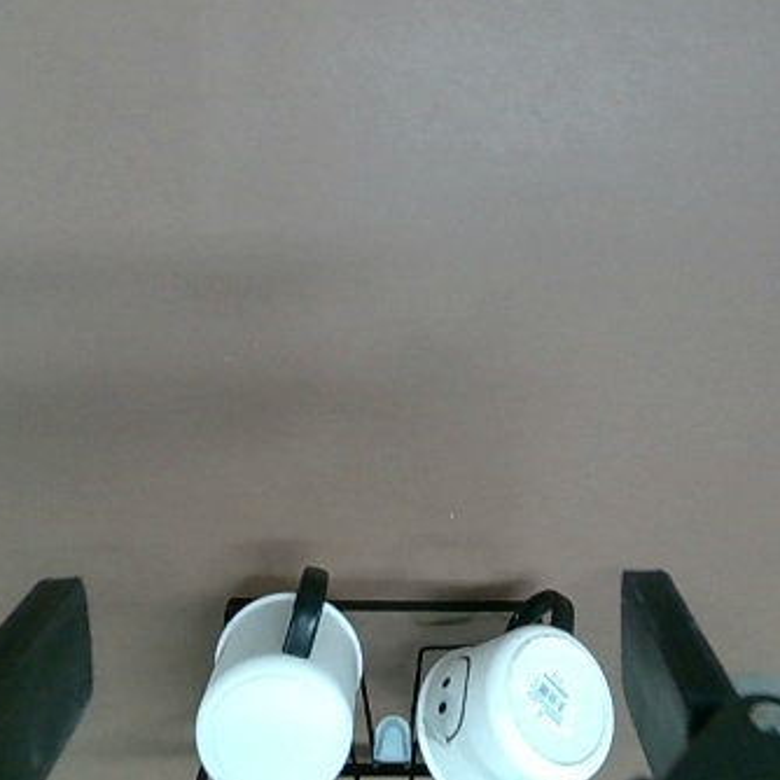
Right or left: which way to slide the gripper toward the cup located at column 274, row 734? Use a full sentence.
Horizontally, the cup located at column 274, row 734 is offset from the gripper to the left.
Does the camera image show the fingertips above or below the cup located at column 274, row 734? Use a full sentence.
In the camera image, the fingertips are above the cup located at column 274, row 734.
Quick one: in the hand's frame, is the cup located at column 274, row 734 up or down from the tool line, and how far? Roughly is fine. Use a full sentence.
The up/down move of the end effector in its own frame that lines it up with the cup located at column 274, row 734 is 22 centimeters down.
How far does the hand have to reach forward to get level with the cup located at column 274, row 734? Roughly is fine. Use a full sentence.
Measured along the approach axis, the fingertips are short of the cup located at column 274, row 734 by 28 centimeters.
